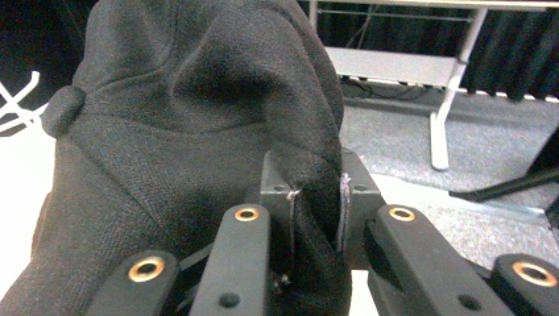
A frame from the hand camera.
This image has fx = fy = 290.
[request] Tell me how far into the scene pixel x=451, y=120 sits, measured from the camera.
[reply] 169 centimeters
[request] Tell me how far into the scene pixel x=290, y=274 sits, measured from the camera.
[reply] 9 centimeters
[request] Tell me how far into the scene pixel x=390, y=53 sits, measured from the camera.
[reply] 152 centimeters
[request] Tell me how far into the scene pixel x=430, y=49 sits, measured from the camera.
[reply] 156 centimeters
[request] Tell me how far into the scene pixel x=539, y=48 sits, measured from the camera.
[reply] 159 centimeters
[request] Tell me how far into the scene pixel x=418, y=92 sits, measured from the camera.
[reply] 195 centimeters
